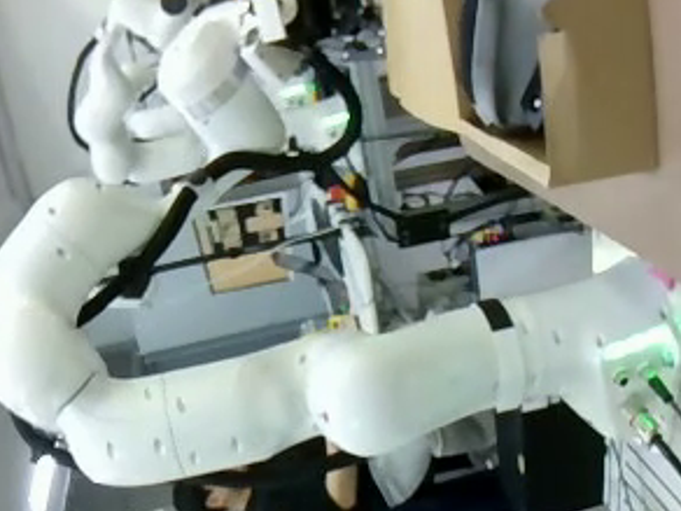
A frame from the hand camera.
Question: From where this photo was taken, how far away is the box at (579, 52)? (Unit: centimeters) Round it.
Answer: 53

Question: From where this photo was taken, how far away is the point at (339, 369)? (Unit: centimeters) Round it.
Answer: 80

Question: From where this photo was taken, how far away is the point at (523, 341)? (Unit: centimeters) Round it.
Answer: 85

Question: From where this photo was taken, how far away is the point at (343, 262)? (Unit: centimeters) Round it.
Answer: 274

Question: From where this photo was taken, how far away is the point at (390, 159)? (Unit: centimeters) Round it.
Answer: 238

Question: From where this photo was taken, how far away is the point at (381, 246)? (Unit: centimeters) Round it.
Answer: 275

